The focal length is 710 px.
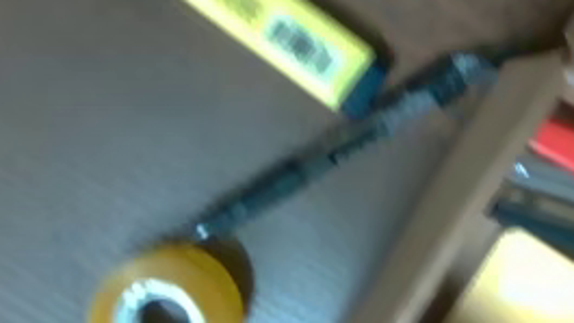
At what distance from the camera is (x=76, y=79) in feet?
0.913

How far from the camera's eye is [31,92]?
0.282 m

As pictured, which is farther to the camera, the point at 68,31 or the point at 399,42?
the point at 68,31

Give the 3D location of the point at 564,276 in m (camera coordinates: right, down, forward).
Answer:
(0.096, 0.040, 0.240)

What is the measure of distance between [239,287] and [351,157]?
0.068m

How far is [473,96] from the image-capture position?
25.1cm

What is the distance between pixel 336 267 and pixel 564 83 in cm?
13.4

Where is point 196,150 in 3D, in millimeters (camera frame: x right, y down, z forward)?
(-34, -4, 274)

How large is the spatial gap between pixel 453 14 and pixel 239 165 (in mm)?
98

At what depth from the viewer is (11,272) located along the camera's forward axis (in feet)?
0.962

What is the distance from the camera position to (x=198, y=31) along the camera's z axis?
0.268 m

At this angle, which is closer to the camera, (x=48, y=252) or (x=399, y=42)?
(x=399, y=42)

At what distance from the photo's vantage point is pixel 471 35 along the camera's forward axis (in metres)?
0.251

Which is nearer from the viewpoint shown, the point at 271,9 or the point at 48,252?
the point at 271,9

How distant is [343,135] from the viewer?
0.853 feet

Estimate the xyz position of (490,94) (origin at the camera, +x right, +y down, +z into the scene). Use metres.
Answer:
(0.070, -0.023, 0.237)

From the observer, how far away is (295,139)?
26.7 cm

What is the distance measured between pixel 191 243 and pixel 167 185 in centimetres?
2.4

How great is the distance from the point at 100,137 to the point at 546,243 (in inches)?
6.76

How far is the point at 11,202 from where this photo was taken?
0.289 m

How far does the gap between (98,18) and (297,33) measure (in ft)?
0.267
